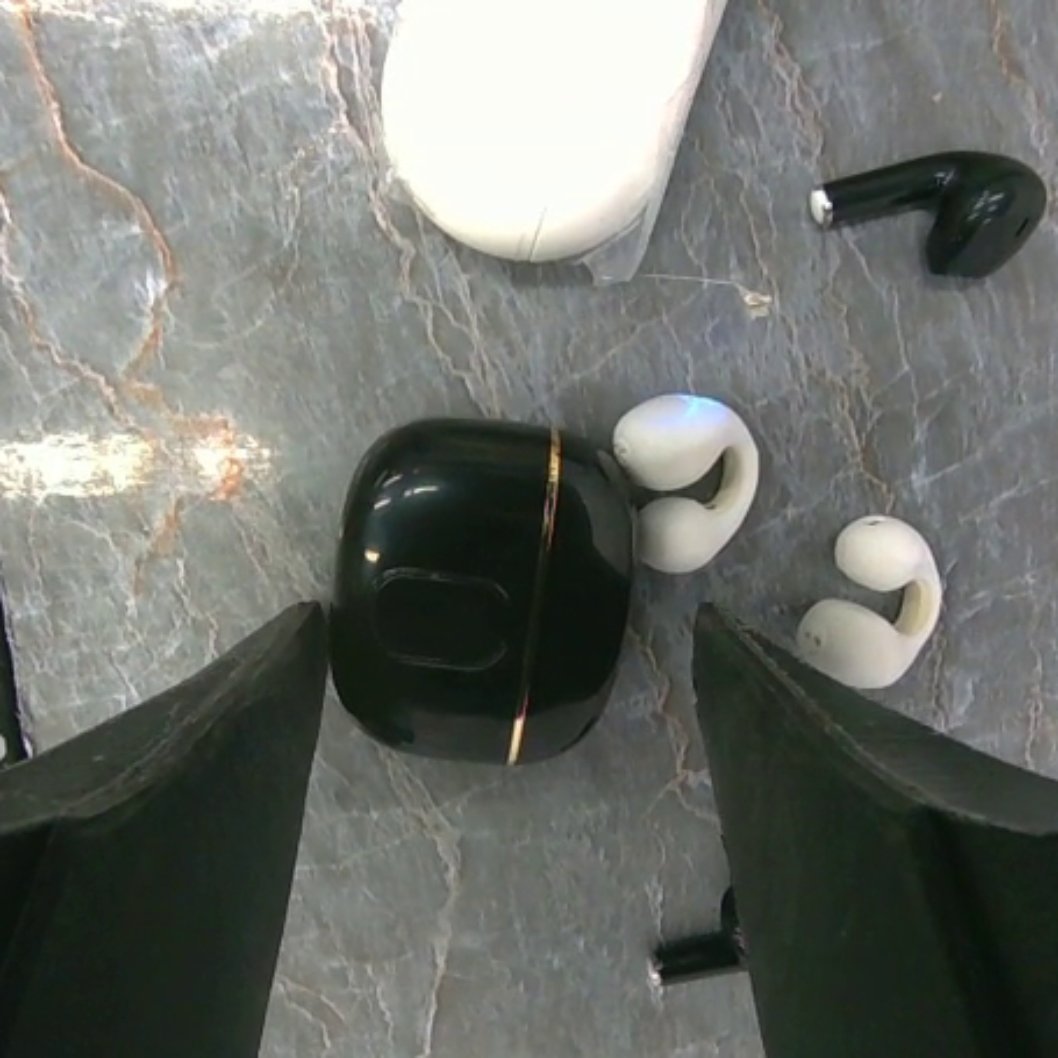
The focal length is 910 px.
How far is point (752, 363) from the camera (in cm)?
14.4
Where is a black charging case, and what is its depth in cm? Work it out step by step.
Pixel: (487, 540)
Edge pixels: (461, 760), (503, 425)
Apparent size = √((503 − 461)² + (760 − 425)²) = 338 px
True size ≈ 5.1 cm
Distance from the camera = focal length × true size ÷ apparent size = 910 × 5.1 ÷ 338 = 13.7 cm
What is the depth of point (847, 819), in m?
0.082
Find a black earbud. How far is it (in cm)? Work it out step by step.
Pixel: (987, 198)
Edge pixels: (813, 195), (1039, 223)
Apparent size = √((1039 − 813)² + (223 − 195)²) = 228 px
True size ≈ 3.2 cm
Distance from the camera = focal length × true size ÷ apparent size = 910 × 3.2 ÷ 228 = 12.8 cm
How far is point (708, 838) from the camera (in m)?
0.167
